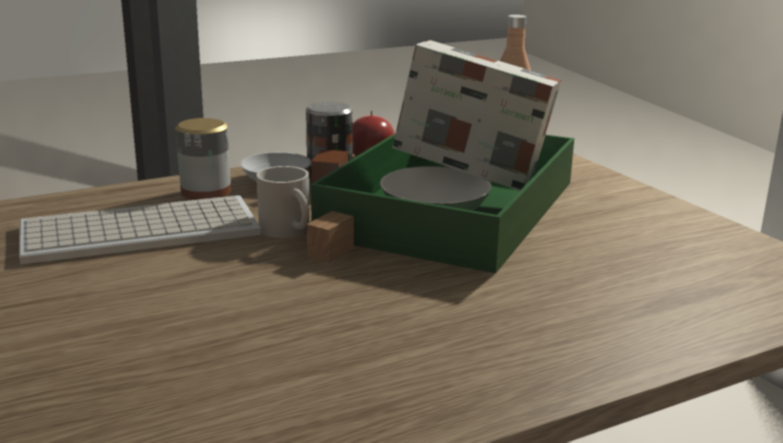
### Ranking the bowl at (437, 186) and the point at (17, 133) by distance from the camera, which comes out farther?
The point at (17, 133)

### What's the distance to the can at (203, 159) from the camera position? Report lengths in metres.
1.29 metres

### How far off is the point at (381, 275) from whoever took this picture? Report lengths in metres.
1.10 metres

### Depth estimate for the mug at (283, 201), please. Report lengths in metres.
1.18 metres

### Distance between the mug at (283, 201) and the bowl at (437, 186) please
Report lengths in metres.
0.26 metres

